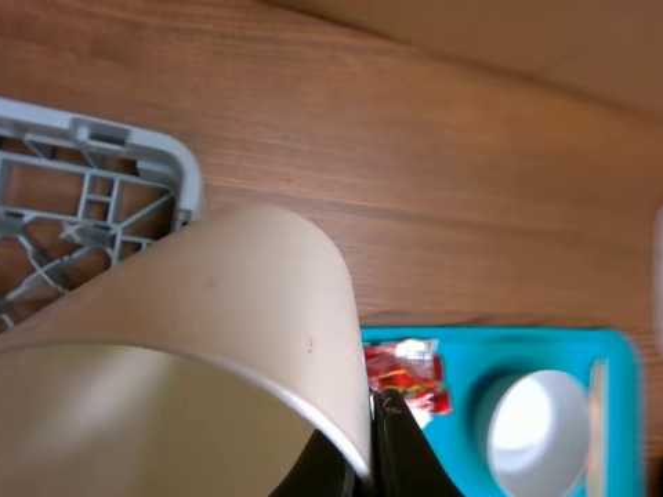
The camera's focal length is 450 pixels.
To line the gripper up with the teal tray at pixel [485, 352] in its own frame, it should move 4.5 inches right and 8.4 inches down.
